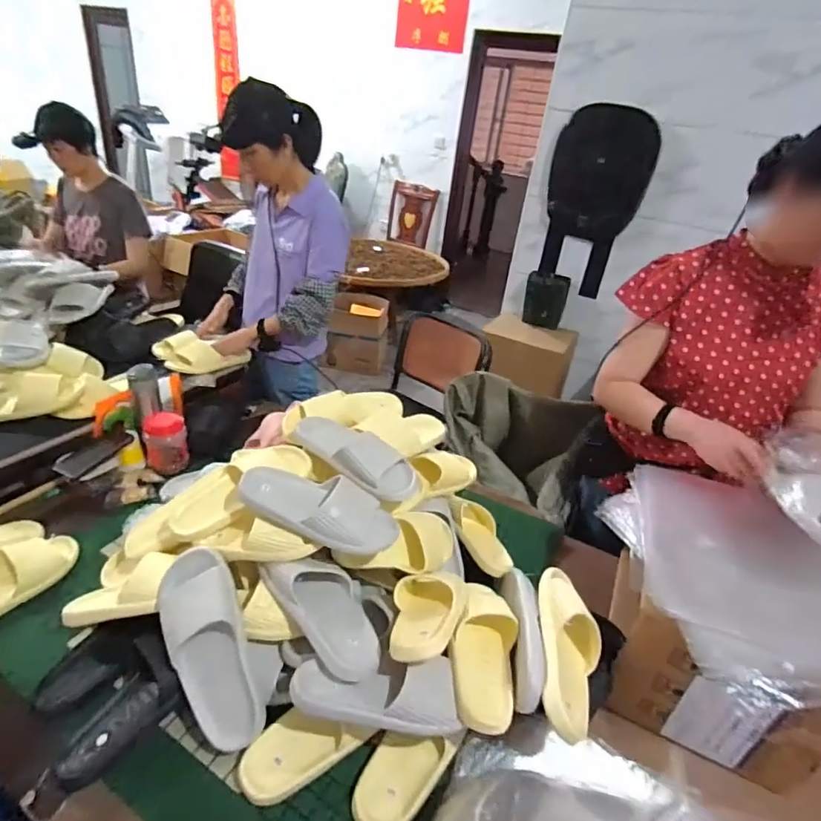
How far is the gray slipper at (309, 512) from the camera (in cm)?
81.2
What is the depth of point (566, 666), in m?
0.736
